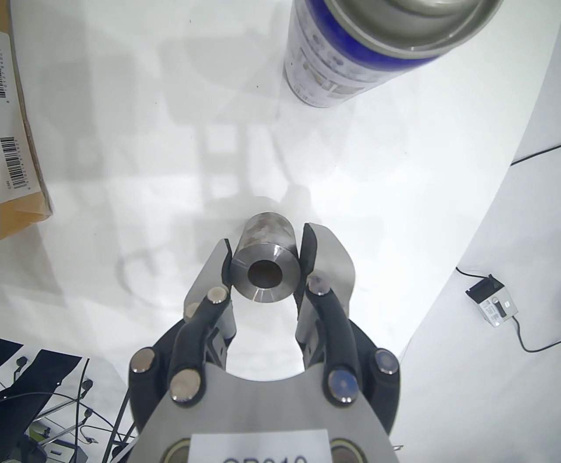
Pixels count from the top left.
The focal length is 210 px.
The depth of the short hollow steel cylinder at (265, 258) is 103 mm.
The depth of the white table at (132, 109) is 123 mm.
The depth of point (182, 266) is 172 mm.
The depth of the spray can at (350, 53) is 47 mm.
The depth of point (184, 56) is 110 mm.
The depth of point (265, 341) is 214 mm.
